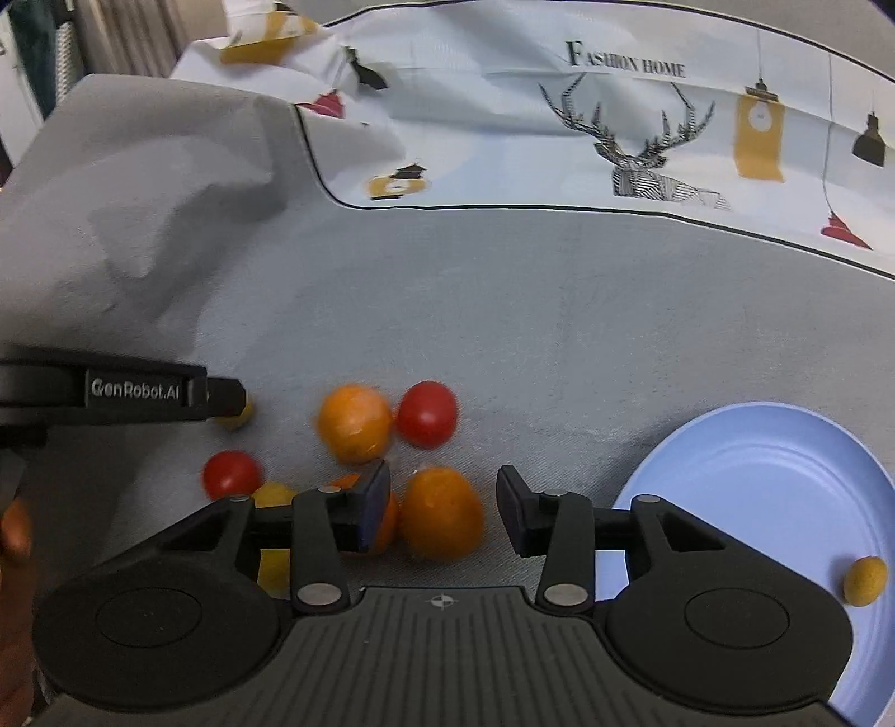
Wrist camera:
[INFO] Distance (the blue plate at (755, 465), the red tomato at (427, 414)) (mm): 174
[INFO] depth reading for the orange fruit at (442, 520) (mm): 161
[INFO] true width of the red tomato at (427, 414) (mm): 30
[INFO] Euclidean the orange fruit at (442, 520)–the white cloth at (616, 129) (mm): 420
